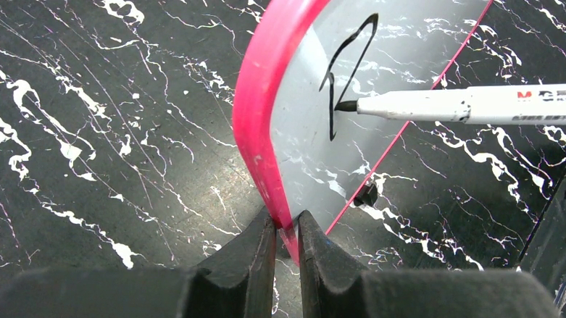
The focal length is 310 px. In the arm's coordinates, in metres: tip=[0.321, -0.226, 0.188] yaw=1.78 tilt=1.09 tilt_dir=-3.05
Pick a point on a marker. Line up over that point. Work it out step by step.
Marker: pixel (526, 104)
Spot straight below the gripper: (251, 228)
Error right in the image ≈ 0.043 m
Error up in the image ≈ 0.020 m
Image right, in the arm's axes = (cos(yaw), sin(yaw)) = (cos(1.78), sin(1.78)) = (-0.208, 0.978)
Image up, in the arm's axes = (-sin(yaw), cos(yaw)) = (-0.978, -0.208)
Move = error right * image right + error up * image up = 0.043 * (-0.208, 0.978) + 0.020 * (-0.978, -0.208) = (-0.029, 0.038) m
Goal = tip + move = (0.321, -0.226) + (-0.029, 0.038) = (0.292, -0.188) m
Distance to move = sqrt((-0.029)^2 + 0.038^2) = 0.048 m
Already lined up (within 0.02 m)? 0.048 >= 0.02, so no
